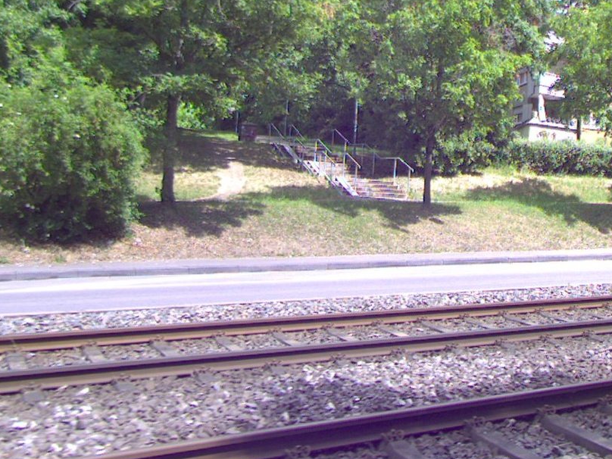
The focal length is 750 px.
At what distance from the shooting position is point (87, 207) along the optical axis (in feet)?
53.2

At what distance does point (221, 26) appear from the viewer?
1645 cm

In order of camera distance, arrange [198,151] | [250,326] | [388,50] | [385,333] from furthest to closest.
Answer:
1. [198,151]
2. [388,50]
3. [250,326]
4. [385,333]

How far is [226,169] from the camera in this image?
27305mm

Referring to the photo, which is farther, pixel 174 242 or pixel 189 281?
pixel 174 242

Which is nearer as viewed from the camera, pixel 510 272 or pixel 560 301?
pixel 560 301

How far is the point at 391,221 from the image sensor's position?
20.0 meters

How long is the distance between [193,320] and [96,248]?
322 inches

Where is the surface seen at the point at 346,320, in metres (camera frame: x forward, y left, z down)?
(8.71, -0.49, 1.01)

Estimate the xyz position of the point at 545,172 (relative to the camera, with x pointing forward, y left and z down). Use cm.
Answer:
(3178, -1053, -241)

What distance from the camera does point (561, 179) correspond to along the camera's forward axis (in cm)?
3128

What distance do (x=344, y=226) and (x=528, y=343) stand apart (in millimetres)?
11616

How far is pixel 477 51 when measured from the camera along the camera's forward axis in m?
19.0

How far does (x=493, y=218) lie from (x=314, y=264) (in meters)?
8.23

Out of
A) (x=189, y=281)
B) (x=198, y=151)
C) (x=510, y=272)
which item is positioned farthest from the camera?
(x=198, y=151)

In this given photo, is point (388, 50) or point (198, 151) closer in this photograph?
point (388, 50)

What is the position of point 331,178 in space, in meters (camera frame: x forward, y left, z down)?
(27.42, -0.98, -1.81)

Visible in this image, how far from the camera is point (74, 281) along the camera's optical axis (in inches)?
475

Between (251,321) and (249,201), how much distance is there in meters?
11.3

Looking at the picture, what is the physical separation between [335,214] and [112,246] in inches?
244

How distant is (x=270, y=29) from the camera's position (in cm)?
1651

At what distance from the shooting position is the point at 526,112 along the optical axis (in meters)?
49.4

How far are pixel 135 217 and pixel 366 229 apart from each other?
5.70 m
